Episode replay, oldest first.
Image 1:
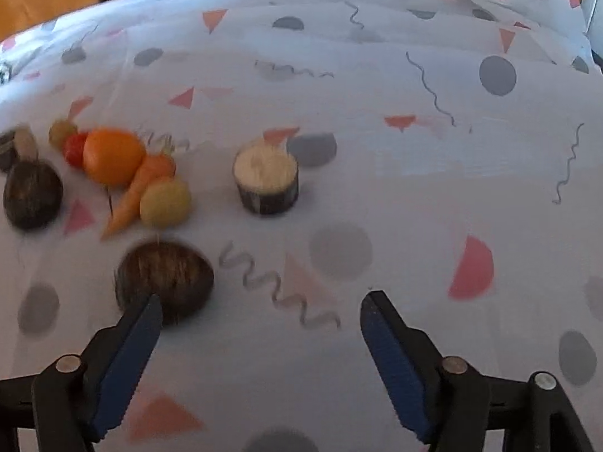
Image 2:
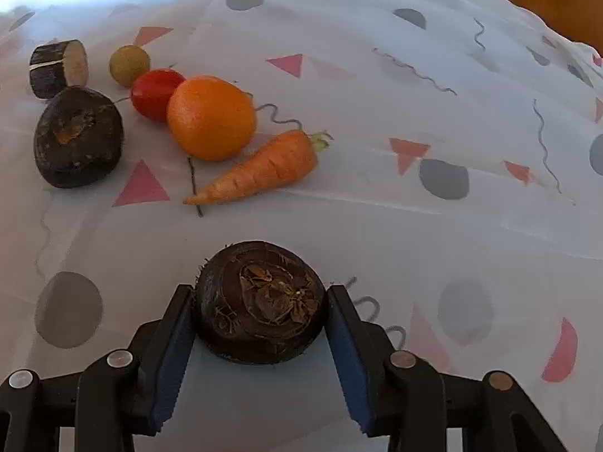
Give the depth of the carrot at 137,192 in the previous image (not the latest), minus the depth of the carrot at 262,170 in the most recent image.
4.3 cm.
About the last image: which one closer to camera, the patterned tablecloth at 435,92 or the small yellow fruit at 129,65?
The small yellow fruit.
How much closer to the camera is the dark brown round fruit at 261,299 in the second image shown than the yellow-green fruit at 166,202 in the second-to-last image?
7.1 cm.
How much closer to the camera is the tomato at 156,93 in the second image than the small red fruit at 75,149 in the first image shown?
4.9 cm.
